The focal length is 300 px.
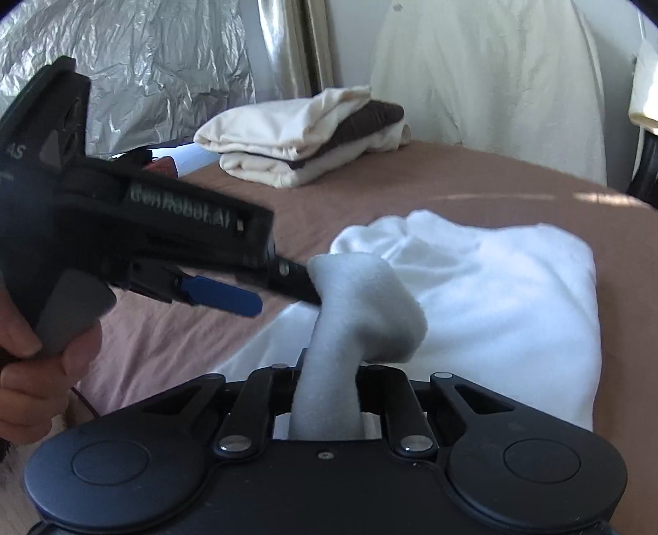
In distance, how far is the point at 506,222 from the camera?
0.35m

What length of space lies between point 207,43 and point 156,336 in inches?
46.25

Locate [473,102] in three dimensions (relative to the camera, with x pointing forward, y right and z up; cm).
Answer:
(68.2, 42.5, 51.5)

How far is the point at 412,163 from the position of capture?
1.741 feet

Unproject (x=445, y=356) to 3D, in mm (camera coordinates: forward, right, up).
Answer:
(190, 81, -48)

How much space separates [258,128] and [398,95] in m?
0.66

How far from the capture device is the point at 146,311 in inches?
10.60

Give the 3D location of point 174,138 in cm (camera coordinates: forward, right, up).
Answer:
(88.4, -51.9, 50.4)

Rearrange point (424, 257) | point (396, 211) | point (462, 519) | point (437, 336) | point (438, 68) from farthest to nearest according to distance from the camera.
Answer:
point (438, 68) > point (396, 211) > point (424, 257) > point (437, 336) > point (462, 519)

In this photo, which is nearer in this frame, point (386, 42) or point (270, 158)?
point (270, 158)

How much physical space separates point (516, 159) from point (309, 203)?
515 millimetres

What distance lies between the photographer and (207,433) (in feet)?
0.22

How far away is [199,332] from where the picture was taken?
24.5 centimetres

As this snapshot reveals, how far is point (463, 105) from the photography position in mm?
709

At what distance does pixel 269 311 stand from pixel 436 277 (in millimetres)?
144

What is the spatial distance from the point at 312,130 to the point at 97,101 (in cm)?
78.8

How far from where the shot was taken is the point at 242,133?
0.48 meters

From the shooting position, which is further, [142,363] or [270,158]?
[270,158]

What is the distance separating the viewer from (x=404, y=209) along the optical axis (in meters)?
0.39

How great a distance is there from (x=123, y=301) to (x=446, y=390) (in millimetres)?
326

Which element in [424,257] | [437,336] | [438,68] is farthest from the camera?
[438,68]

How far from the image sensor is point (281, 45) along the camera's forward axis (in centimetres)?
102.1

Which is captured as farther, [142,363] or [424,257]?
[424,257]
